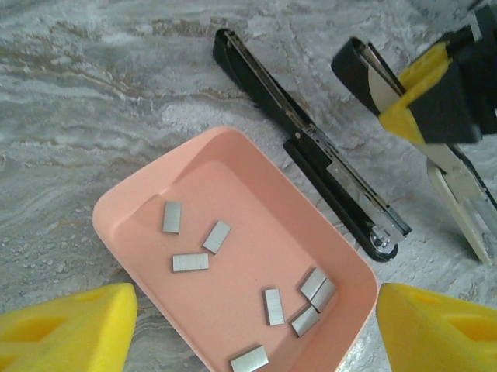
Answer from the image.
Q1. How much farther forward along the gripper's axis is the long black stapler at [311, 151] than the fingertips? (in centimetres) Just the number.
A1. 21.3

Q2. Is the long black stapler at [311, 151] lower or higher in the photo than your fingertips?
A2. higher

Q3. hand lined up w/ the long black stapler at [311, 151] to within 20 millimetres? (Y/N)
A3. N

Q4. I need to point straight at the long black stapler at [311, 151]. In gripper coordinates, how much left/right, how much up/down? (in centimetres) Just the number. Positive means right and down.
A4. [5.3, 2.5]

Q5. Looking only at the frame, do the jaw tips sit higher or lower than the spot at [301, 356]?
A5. higher

